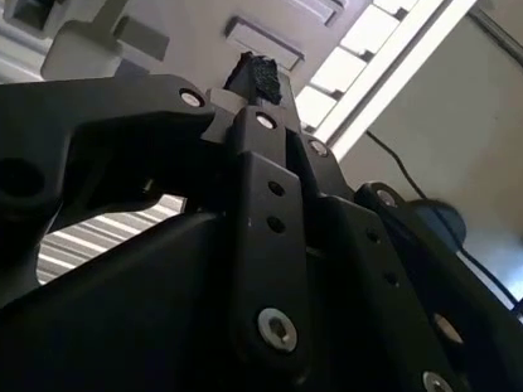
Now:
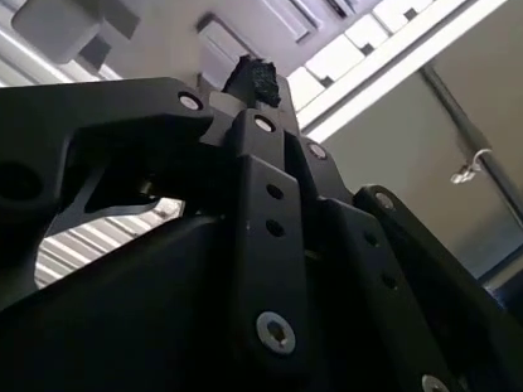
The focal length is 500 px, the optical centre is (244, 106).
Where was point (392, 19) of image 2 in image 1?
out of view
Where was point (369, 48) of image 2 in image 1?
[403, 12]
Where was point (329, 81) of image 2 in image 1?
[369, 55]
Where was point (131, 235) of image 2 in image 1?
hidden
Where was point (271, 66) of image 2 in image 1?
[272, 62]
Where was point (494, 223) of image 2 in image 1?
out of view
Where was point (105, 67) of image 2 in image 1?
hidden
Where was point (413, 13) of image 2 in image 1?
out of view
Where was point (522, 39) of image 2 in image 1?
out of view
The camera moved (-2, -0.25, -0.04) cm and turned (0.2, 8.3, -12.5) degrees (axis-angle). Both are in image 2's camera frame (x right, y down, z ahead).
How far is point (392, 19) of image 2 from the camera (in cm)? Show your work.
In image 1: out of view, so can't triangulate
Estimated depth ≈ 36.1 cm
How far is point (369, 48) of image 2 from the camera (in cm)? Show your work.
In image 1: (403, 12)
Lens distortion: small
Without the rotation = (403, 12) rotated by (-0.2, -8.3, 12.5) degrees = (342, 45)
Shift in x = 342 − 369 = -27 px
Pixels from centre = 342 − 244 = 98 px
Depth = (focal length × move right − pixels from centre × move ahead) / shift = (500 × (-2) − 98 × (-0.04)) / (-27) = (-1000 − (-3.92)) / (-27) = -996.08 / (-27) = 36.9 cm
